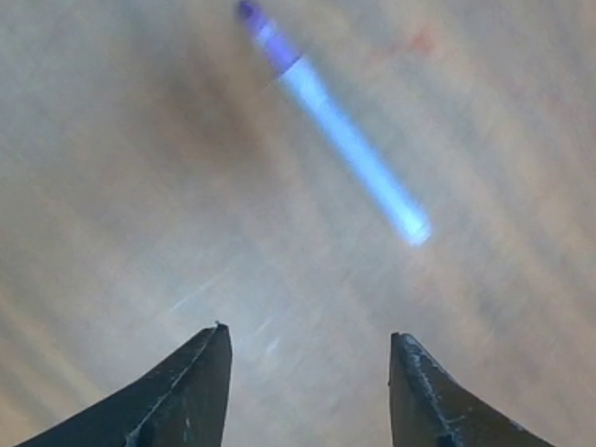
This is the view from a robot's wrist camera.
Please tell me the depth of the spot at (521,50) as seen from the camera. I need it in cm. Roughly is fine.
22
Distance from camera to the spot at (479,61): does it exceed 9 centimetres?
yes
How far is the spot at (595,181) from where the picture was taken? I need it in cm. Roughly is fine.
24
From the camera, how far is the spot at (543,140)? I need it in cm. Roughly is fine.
23
